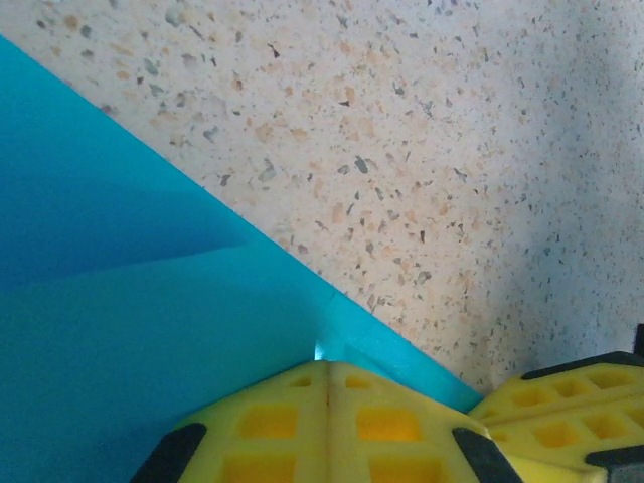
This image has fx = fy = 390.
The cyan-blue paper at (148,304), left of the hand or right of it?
left
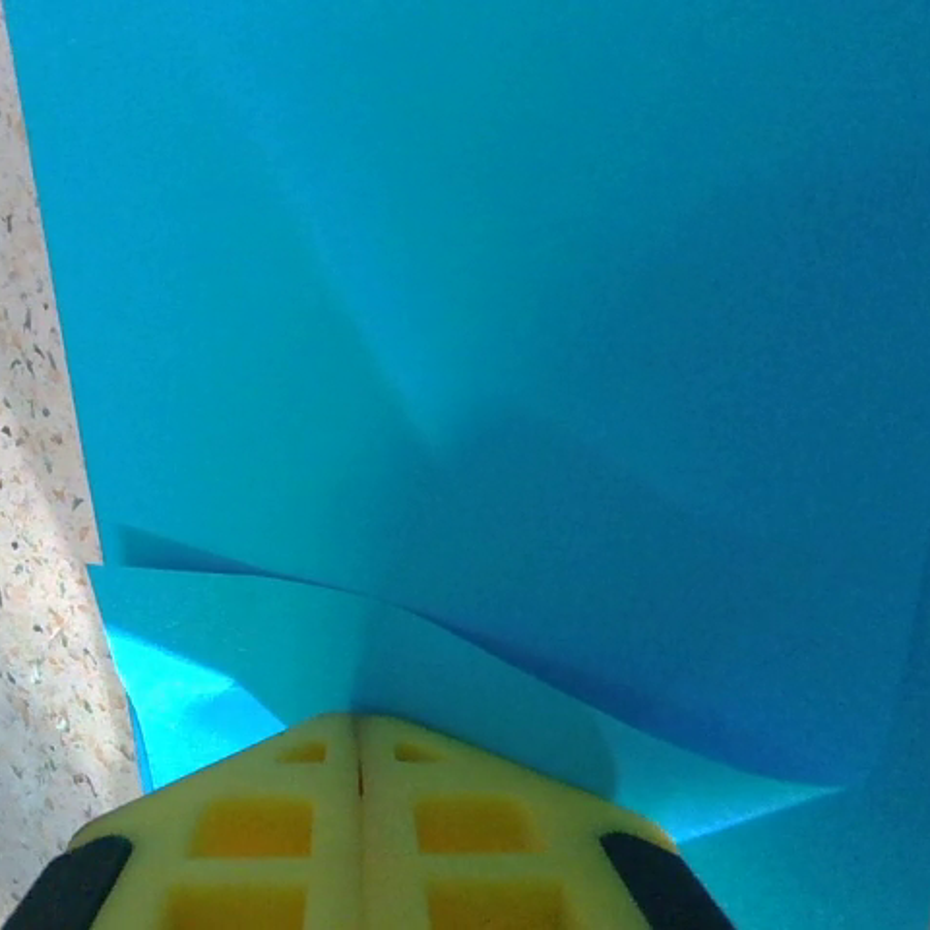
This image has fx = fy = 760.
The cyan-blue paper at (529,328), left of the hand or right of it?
right
